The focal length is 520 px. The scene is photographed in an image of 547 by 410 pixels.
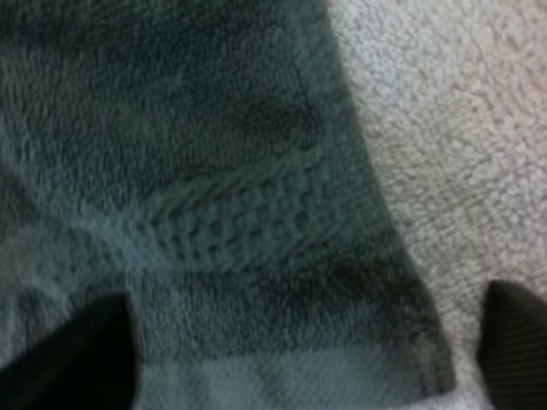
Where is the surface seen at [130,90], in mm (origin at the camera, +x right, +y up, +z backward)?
(-38, 31, -133)

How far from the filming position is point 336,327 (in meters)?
0.13

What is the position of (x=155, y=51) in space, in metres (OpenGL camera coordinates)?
(-0.031, 0.040, -0.129)

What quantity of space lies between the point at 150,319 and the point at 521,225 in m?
0.10

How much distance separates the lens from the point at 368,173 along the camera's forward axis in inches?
5.02

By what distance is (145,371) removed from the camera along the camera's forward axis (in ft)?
0.47

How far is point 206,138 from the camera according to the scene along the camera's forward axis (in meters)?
0.13

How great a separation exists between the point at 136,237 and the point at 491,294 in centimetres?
8.8

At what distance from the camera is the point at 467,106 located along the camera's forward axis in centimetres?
11.6

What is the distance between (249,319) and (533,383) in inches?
2.71

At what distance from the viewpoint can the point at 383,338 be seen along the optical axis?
131mm

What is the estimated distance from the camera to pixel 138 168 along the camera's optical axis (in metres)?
0.13

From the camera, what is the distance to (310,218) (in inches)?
5.00

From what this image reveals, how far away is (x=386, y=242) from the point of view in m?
0.13

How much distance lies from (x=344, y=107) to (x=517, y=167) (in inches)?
1.65

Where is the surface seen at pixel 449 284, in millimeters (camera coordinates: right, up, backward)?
(40, -17, -123)

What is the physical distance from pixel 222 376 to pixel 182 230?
40 millimetres

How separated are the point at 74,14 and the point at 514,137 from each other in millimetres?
108
